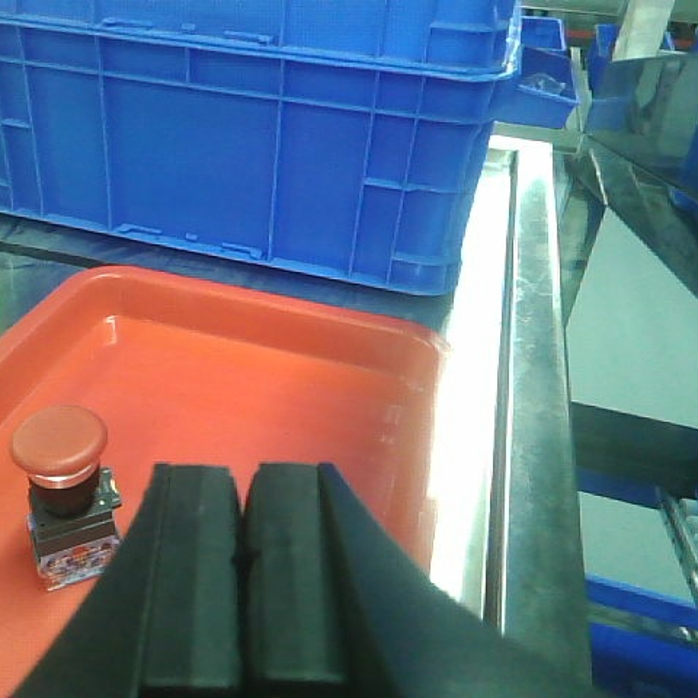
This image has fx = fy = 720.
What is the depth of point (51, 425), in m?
0.29
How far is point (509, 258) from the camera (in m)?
0.57
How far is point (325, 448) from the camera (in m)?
0.40
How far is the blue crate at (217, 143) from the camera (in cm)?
54.9
